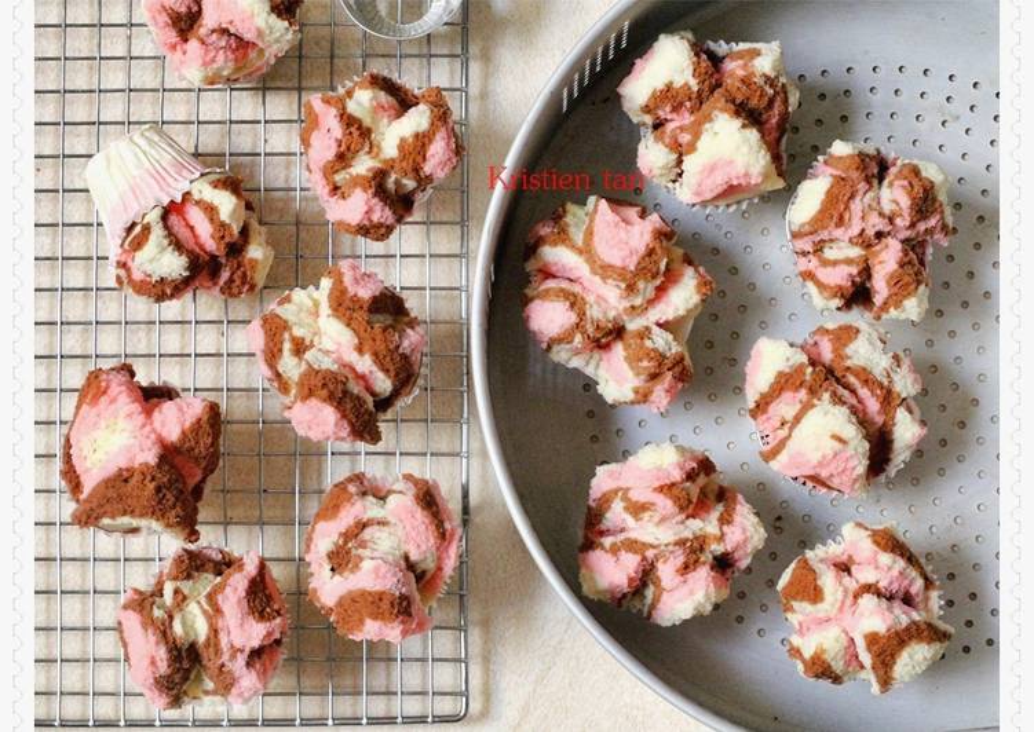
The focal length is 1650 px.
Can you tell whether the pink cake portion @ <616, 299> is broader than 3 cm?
Yes

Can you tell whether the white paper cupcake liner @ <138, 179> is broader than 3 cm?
Yes

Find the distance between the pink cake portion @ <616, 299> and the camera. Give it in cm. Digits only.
63.0

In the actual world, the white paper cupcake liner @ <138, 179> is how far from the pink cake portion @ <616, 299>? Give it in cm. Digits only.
18.7

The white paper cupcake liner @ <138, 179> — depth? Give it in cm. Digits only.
62.9

